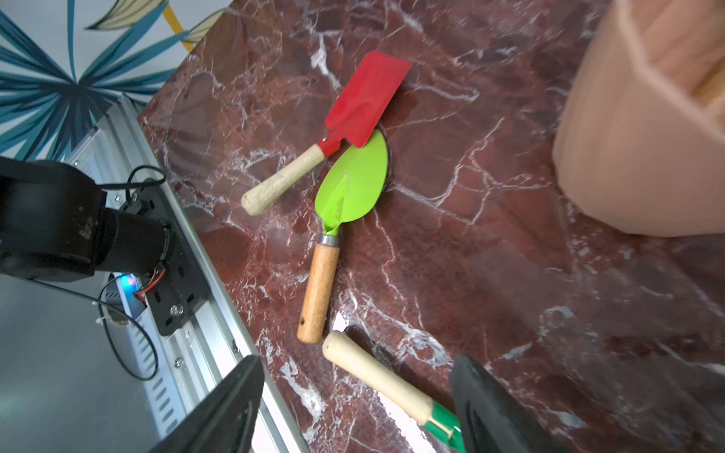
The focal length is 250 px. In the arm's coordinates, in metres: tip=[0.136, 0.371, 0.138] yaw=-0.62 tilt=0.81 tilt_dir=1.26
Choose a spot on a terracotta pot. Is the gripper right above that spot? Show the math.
Terracotta pot: pixel (638, 144)
Spot straight below the gripper: (404, 335)
Gap right in the image ≈ 0.122 m
Gap up in the image ≈ 0.087 m
Image right, in the arm's axes = (cos(yaw), sin(yaw)) = (cos(-0.62), sin(-0.62)) = (0.814, -0.581)
Image up, in the arm's axes = (-sin(yaw), cos(yaw)) = (0.581, 0.814)
Move = gap right * image right + gap up * image up = 0.122 * (0.814, -0.581) + 0.087 * (0.581, 0.814) = (0.150, 0.000) m
Target = tip + move = (0.136, 0.371) + (0.150, 0.000) = (0.286, 0.371) m
Length of the move = sqrt(0.150^2 + 0.000^2) = 0.150 m
Lined up (within 0.02 m)? 0.150 >= 0.02, so no
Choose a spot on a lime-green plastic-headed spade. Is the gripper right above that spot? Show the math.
Lime-green plastic-headed spade: pixel (351, 187)
Spot straight below the gripper: (404, 335)
Gap right in the image ≈ -0.040 m
Gap up in the image ≈ 0.118 m
Image right, in the arm's axes = (cos(yaw), sin(yaw)) = (cos(-0.62), sin(-0.62)) = (0.814, -0.581)
Image up, in the arm's axes = (-sin(yaw), cos(yaw)) = (0.581, 0.814)
Move = gap right * image right + gap up * image up = -0.040 * (0.814, -0.581) + 0.118 * (0.581, 0.814) = (0.036, 0.119) m
Target = tip + move = (0.136, 0.371) + (0.036, 0.119) = (0.172, 0.490) m
Length of the move = sqrt(0.036^2 + 0.119^2) = 0.124 m
Lined up (within 0.02 m)? 0.124 >= 0.02, so no
